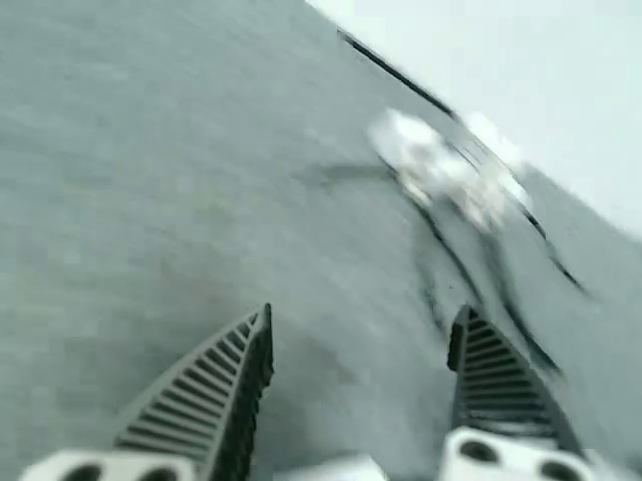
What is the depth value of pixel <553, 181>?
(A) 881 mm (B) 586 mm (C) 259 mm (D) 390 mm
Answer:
B
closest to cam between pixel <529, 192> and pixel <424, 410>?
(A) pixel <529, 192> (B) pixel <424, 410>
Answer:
B
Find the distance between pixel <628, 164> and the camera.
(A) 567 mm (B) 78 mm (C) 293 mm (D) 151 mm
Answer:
A
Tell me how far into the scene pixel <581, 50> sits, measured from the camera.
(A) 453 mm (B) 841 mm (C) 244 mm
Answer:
A
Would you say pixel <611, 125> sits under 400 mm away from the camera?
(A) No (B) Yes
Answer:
A
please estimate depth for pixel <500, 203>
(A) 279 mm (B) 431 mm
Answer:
B
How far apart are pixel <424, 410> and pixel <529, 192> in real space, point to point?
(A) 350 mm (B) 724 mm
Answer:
A
